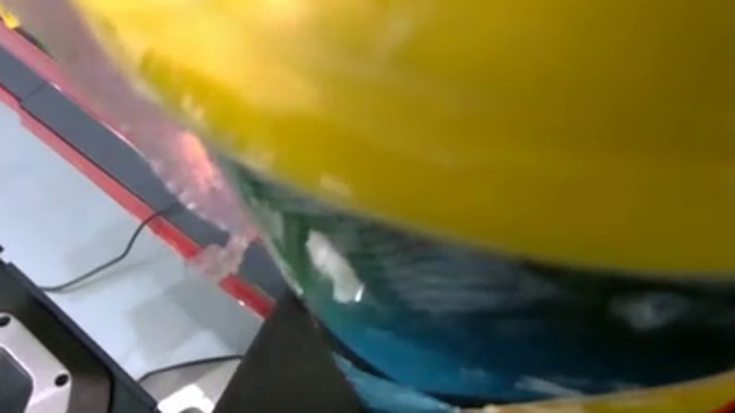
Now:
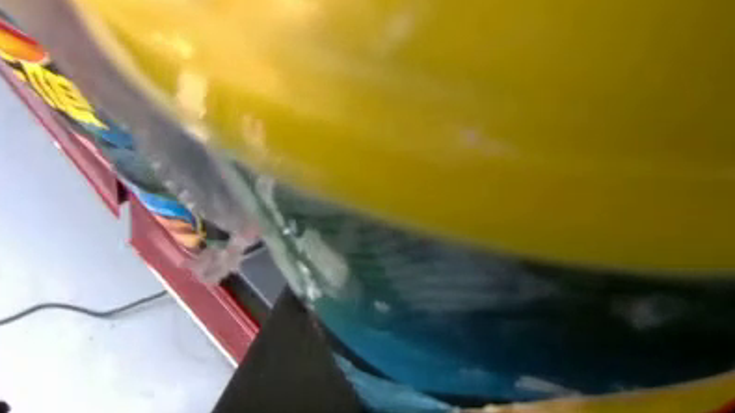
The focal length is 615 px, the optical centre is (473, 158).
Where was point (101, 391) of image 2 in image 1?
hidden
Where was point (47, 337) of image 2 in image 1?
hidden
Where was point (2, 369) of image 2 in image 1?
out of view
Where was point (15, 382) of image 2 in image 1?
out of view
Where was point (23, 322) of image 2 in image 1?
out of view
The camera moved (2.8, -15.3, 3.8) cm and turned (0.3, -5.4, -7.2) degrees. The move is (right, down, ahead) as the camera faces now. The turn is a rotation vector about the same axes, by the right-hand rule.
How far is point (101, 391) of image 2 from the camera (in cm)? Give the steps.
In image 1: hidden, so can't triangulate
Estimated depth ≈ 114.7 cm
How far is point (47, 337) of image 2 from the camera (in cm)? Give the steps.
In image 1: hidden, so can't triangulate
Estimated depth ≈ 119.6 cm
